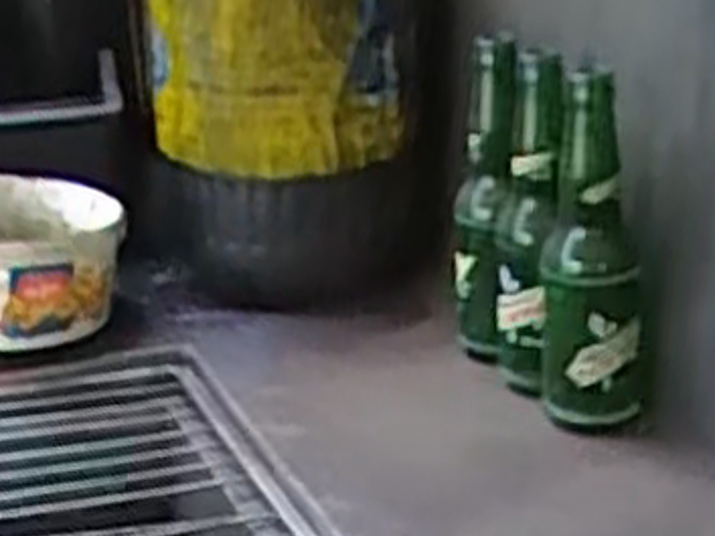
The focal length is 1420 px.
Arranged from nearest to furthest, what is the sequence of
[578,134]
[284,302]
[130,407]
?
[578,134] → [130,407] → [284,302]

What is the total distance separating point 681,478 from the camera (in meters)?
0.835

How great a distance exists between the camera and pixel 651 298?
34.27 inches

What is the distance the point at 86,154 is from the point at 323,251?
0.222 meters

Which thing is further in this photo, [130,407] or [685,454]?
[130,407]

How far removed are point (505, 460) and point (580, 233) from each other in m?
0.139

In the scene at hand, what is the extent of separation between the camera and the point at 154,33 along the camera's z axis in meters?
1.057

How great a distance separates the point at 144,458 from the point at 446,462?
0.218 meters

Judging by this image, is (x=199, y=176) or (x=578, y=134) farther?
(x=199, y=176)

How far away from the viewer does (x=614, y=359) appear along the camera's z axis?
34.33 inches

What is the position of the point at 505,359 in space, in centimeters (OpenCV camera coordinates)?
(9.7, 6.1, 96.1)

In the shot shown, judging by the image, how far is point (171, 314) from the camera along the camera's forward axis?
1.110 metres

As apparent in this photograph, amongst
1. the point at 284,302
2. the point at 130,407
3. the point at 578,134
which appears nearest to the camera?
the point at 578,134

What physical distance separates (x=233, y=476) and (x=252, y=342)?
176mm

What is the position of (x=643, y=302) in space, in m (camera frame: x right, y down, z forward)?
(0.167, 0.021, 0.870)

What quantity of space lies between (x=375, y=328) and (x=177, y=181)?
0.192 metres

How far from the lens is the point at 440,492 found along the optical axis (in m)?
0.834

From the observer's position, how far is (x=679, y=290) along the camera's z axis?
2.792 ft

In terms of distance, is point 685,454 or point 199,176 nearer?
point 685,454

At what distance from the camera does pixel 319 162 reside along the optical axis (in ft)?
3.515

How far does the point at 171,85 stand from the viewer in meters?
1.065

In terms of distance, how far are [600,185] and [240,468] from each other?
0.938ft

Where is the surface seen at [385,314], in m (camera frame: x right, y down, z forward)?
(0.021, 0.035, 1.084)
